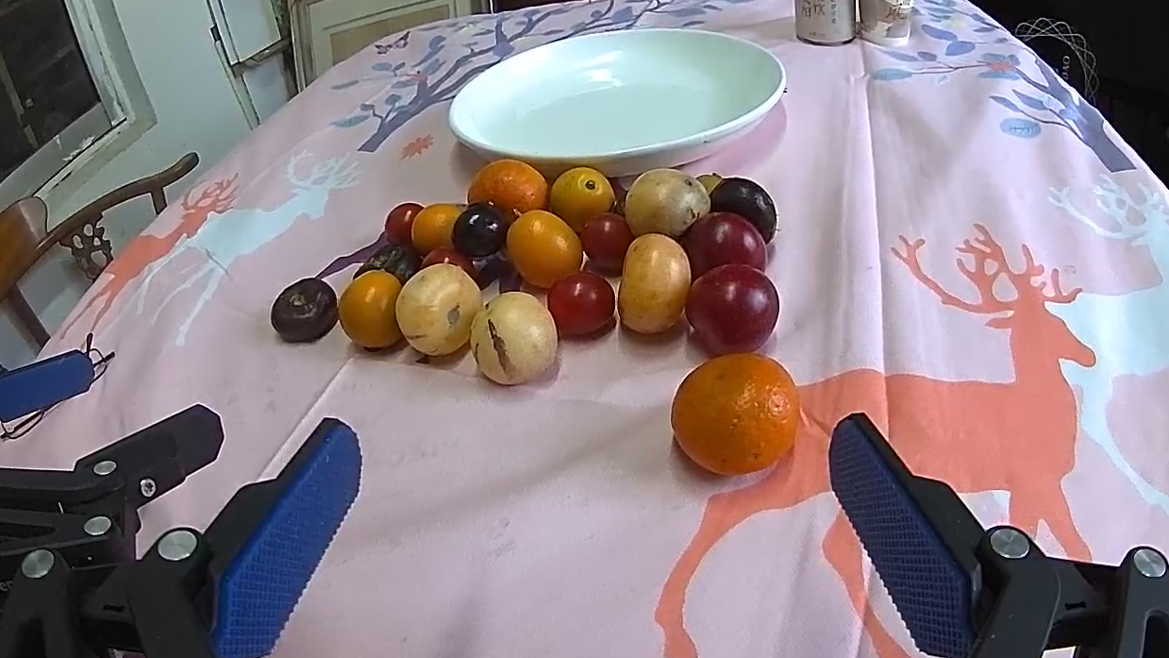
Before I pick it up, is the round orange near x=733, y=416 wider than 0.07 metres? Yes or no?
No
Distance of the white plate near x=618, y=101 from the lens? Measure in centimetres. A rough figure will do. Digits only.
46
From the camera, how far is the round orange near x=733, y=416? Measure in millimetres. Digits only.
179
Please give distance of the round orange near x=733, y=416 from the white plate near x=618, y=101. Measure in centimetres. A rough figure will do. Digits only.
33
